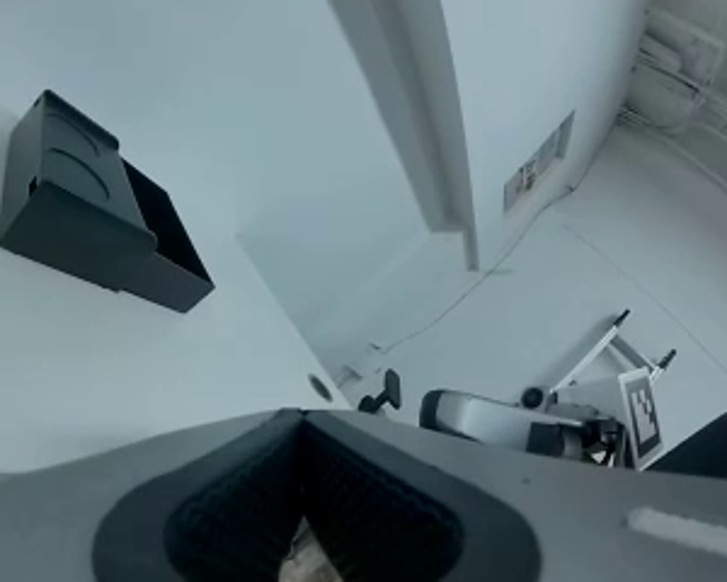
> Distance from the box seen at (95, 204) to the point at (517, 180) in centimeters? Roughly is fine. Reply in plain English.
The vector from the point at (517, 180) to the box seen at (95, 204) has a length of 154 centimetres.
> How distant is the point at (127, 86) from the point at (260, 81) in centimeters? Roughly is fine. Reply in plain English.
The real-world distance between the point at (260, 81) and the point at (127, 86) is approximately 26 centimetres.
> Is the point at (362, 347) nearer than 90 centimetres to the camera or not? Return a boolean.
False
